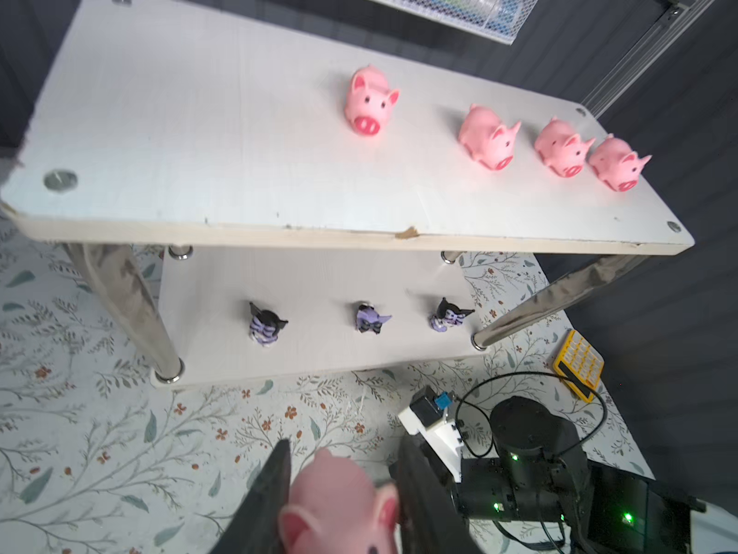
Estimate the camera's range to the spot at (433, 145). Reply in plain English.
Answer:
The range from the camera to the spot at (433, 145) is 24.6 cm.
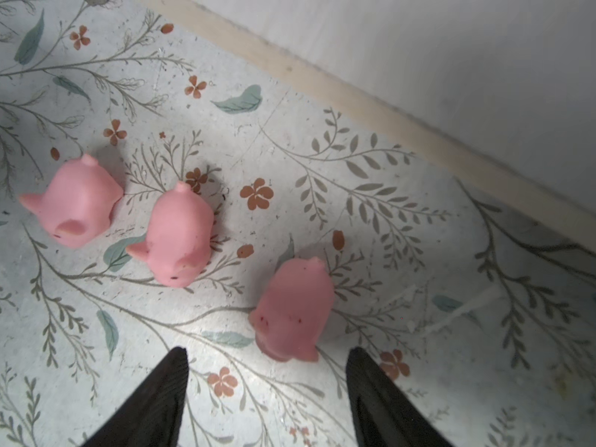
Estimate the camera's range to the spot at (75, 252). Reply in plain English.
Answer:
The range from the camera to the spot at (75, 252) is 13.5 cm.
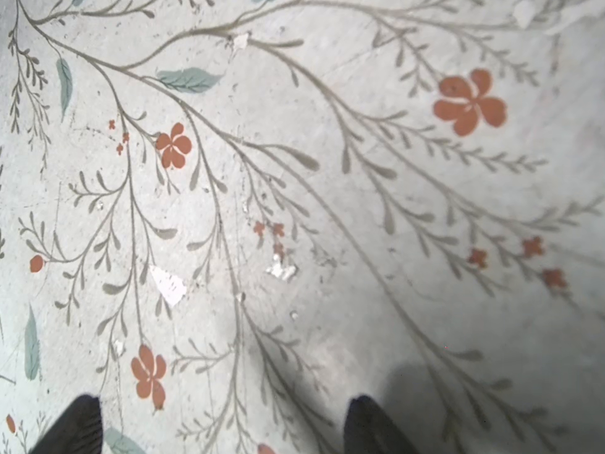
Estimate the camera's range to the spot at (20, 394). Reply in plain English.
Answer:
The range from the camera to the spot at (20, 394) is 17.4 cm.
